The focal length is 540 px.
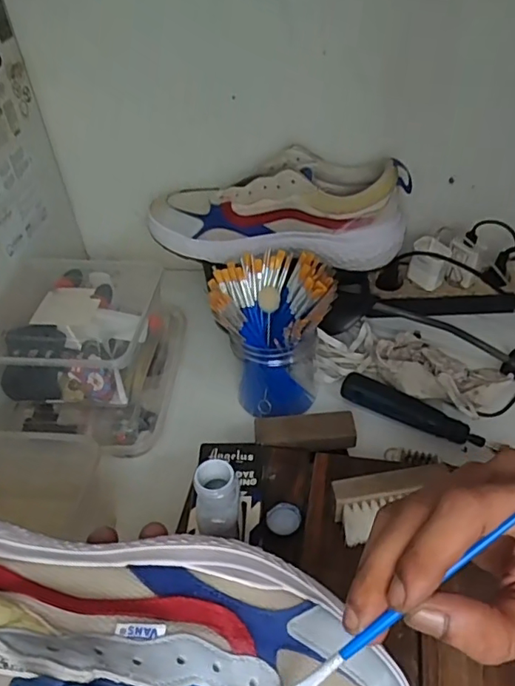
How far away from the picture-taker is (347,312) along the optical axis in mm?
632

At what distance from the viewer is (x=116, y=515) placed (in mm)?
488

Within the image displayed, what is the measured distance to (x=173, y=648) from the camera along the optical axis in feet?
0.710

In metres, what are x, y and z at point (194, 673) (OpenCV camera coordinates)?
(-0.026, 0.135, 0.211)

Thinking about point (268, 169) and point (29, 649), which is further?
point (268, 169)

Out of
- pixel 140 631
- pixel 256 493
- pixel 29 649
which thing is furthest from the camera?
pixel 256 493

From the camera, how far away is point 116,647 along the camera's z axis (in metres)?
0.209

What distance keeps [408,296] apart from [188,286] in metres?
0.298

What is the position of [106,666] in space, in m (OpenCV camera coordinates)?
(-0.056, 0.120, 0.193)

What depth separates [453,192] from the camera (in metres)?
0.701

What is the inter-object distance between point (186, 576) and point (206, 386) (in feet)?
1.171

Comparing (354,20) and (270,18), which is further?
(354,20)

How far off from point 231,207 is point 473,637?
19.93 inches

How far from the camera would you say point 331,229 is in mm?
609

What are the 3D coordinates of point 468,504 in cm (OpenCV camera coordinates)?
(7.9, 6.0, 19.5)

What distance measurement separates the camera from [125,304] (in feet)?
2.051

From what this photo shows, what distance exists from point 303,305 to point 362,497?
193 millimetres

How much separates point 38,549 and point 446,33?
0.718 meters

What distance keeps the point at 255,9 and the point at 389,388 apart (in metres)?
0.430

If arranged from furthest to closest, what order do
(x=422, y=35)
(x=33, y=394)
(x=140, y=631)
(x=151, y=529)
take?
(x=422, y=35) → (x=33, y=394) → (x=151, y=529) → (x=140, y=631)

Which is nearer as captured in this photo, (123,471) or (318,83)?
(123,471)

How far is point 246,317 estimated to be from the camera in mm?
528

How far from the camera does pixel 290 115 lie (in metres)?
0.721
